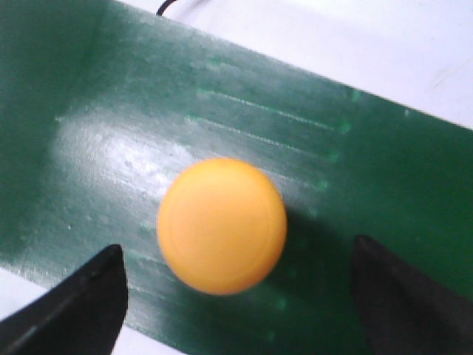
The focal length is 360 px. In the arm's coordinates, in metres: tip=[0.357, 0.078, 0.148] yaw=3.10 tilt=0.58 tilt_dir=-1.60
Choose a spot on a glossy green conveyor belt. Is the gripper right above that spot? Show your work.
Glossy green conveyor belt: at (119, 95)
Where the gripper would land: (243, 268)
Error right in the picture ≈ -0.063 m
Error up in the picture ≈ 0.084 m
Picture right, in the arm's axes = (cos(yaw), sin(yaw)) = (cos(3.10), sin(3.10)) = (-0.999, 0.042)
Picture up, in the arm's axes = (-sin(yaw), cos(yaw)) = (-0.042, -0.999)
Move = error right · picture right + error up · picture up = -0.063 · (-0.999, 0.042) + 0.084 · (-0.042, -0.999) = (0.059, -0.087) m
New position = tip + move = (0.357, 0.078) + (0.059, -0.087) = (0.416, -0.009) m
Length of the move = √(0.059² + (-0.087)²) = 0.105 m
Lined up (within 0.02 m)? 0.105 ≥ 0.02, so no
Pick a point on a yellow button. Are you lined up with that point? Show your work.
Yellow button: at (222, 225)
Where the gripper would land: (243, 268)
Error right in the picture ≈ -0.007 m
Error up in the picture ≈ 0.013 m
Picture right, in the arm's axes = (cos(yaw), sin(yaw)) = (cos(3.10), sin(3.10)) = (-0.999, 0.042)
Picture up, in the arm's axes = (-sin(yaw), cos(yaw)) = (-0.042, -0.999)
Move = error right · picture right + error up · picture up = -0.007 · (-0.999, 0.042) + 0.013 · (-0.042, -0.999) = (0.006, -0.013) m
New position = tip + move = (0.357, 0.078) + (0.006, -0.013) = (0.363, 0.065) m
Length of the move = √(0.006² + (-0.013)²) = 0.014 m
Lined up (within 0.02 m)? 0.014 < 0.02, so yes
